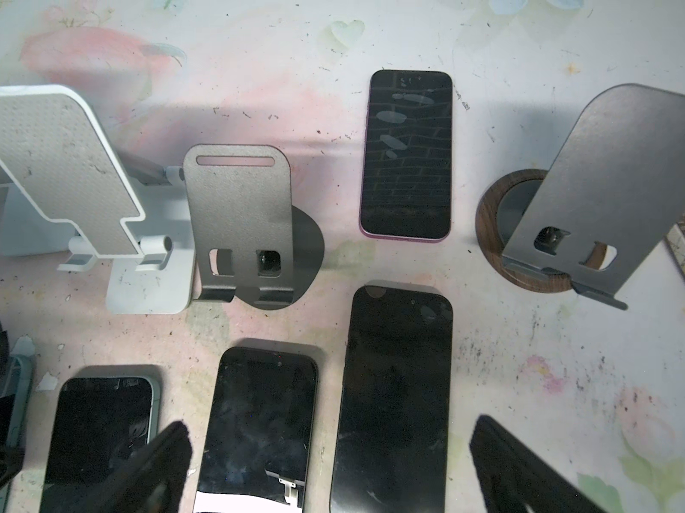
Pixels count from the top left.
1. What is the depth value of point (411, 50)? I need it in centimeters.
28.7 cm
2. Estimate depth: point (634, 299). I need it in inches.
8.8 in
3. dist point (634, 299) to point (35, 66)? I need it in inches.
22.4 in
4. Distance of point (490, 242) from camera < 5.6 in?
no
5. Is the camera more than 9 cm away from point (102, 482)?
yes
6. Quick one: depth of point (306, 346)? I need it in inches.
8.3 in
